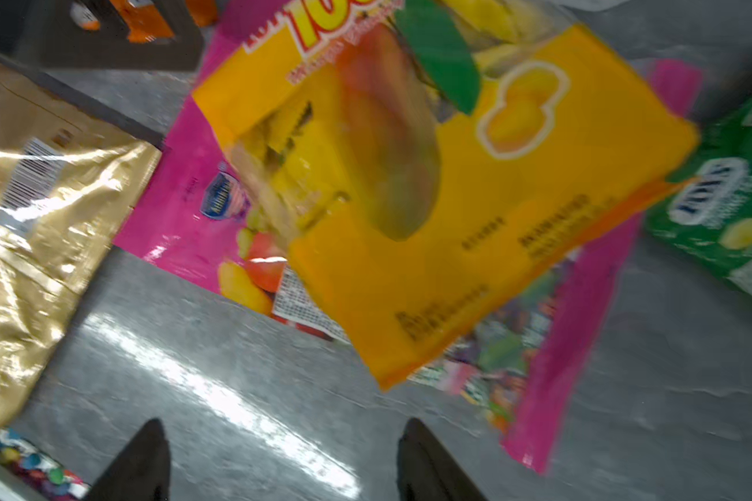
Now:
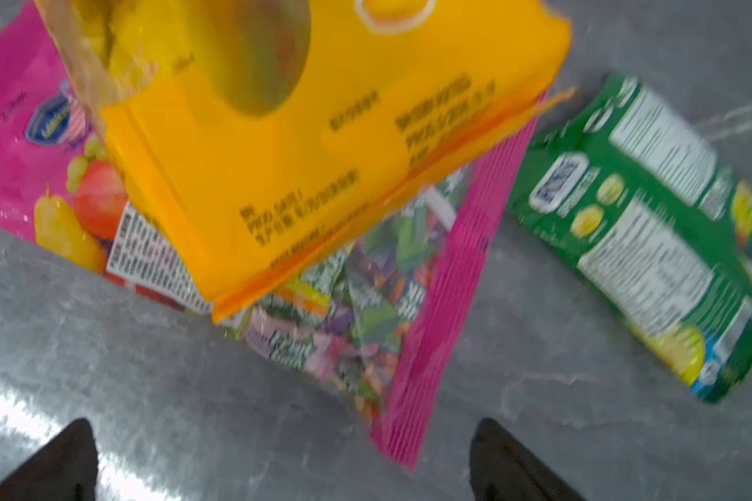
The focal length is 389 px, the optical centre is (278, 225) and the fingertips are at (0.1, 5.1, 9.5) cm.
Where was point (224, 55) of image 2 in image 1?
[370, 191]
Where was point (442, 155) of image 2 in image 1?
[564, 250]
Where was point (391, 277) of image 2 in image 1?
[514, 311]
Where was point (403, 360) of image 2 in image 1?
[530, 380]
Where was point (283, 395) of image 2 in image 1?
[418, 402]
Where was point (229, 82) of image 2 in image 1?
[377, 215]
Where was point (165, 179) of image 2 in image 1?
[337, 289]
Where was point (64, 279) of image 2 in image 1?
[239, 315]
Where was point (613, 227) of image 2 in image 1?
out of view
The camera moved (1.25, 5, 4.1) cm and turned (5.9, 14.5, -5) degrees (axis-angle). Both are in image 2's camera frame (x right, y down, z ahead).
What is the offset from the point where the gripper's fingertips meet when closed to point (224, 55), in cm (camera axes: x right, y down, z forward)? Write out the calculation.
In image 1: (370, 191)
Lens distortion: small
Without the rotation = (370, 191) rotated by (-5.9, -14.5, 5) degrees = (271, 235)
Parallax in y = 235 − 55 = 180 px
Pixels from centre = 235 − 225 = 10 px
Depth = (focal length × move down − pixels from centre × move ahead) / parallax = (389 × 5 − 10 × 4.1) / 180 = (1945 − 41) / 180 = 1904 / 180 = 10.6 cm
Right of the camera ≈ -1.5 cm
Down from the camera ≈ -4.3 cm
Offset = (right, down, depth) − fingertips = (-1.5, -4.3, 10.6) − (0.1, 5.1, 9.5) = (-1.6, -9.4, 1.1) cm
Between the fingers? no
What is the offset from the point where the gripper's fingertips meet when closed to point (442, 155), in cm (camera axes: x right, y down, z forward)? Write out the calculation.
In image 1: (564, 250)
Lens distortion: small
Without the rotation = (564, 250) rotated by (-5.9, -14.5, 5) degrees = (432, 303)
Parallax in y = 303 − 155 = 148 px
Pixels from centre = 303 − 225 = 78 px
Depth = (focal length × move down − pixels from centre × move ahead) / parallax = (389 × 5 − 78 × 4.1) / 148 = (1945 − 319.8) / 148 = 1625.2 / 148 = 11.0 cm
Right of the camera ≈ 4.6 cm
Down from the camera ≈ -1.8 cm
Offset = (right, down, depth) − fingertips = (4.6, -1.8, 11.0) − (0.1, 5.1, 9.5) = (4.5, -6.9, 1.5) cm
Between the fingers? no
